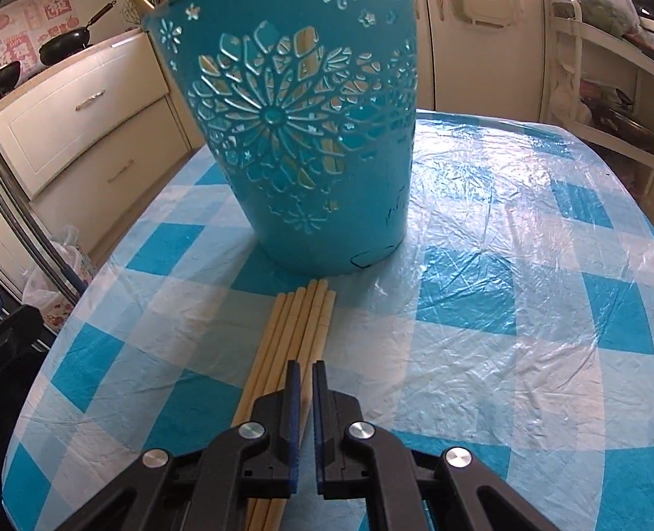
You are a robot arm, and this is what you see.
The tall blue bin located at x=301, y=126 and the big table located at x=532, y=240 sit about 164 mm from each other.
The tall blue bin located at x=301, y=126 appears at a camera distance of 106 mm.
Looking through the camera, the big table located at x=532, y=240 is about 174 mm away.
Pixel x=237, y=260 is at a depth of 199 mm.
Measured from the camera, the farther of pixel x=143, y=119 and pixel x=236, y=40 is pixel x=143, y=119.
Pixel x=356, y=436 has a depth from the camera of 73 mm.
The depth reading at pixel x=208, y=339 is 158 mm.
